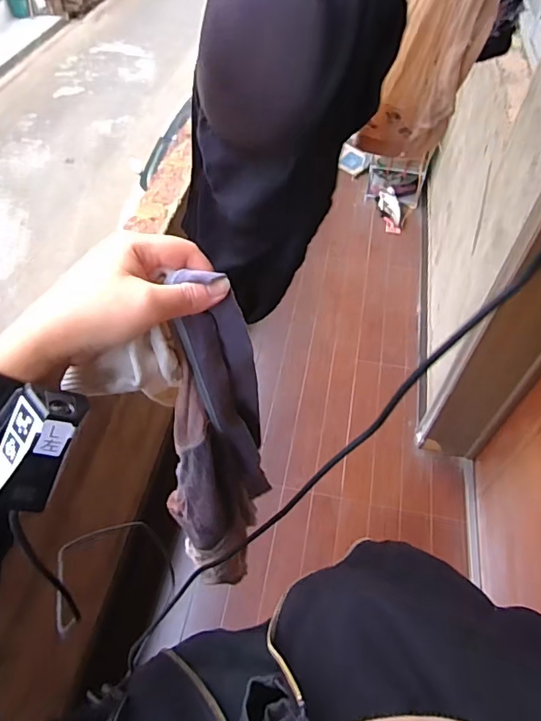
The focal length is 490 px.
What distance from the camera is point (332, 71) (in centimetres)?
26.8

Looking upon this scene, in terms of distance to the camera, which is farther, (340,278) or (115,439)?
(340,278)

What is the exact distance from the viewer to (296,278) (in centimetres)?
227.2

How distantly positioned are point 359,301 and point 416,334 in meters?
0.306

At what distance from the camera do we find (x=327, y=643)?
22.9 cm

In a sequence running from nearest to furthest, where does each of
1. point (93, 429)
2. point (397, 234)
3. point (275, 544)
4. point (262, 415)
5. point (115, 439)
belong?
1. point (93, 429)
2. point (115, 439)
3. point (275, 544)
4. point (262, 415)
5. point (397, 234)

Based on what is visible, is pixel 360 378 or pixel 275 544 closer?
pixel 275 544

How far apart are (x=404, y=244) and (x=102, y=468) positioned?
72.69 inches

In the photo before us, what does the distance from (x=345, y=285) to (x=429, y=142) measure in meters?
1.871

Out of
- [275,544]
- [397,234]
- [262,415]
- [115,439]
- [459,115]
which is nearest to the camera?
[115,439]

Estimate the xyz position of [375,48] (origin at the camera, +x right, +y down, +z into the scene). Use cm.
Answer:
(5.8, -17.1, 26.9)

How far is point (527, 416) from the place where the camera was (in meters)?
1.340

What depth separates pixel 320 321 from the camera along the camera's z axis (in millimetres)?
2131

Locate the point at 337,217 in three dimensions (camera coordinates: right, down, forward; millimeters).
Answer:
(338, -718, 2459)

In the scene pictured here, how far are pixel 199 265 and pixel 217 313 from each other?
0.033 metres

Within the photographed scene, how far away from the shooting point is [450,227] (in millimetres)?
1896

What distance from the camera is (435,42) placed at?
0.372 metres

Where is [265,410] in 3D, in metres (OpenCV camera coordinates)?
(-0.019, 0.191, 1.862)

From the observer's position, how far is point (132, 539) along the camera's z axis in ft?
4.701

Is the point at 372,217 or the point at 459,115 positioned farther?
the point at 372,217

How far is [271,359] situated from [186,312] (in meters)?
1.716

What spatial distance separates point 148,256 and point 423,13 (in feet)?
0.917

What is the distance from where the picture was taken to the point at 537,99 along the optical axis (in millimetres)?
1164
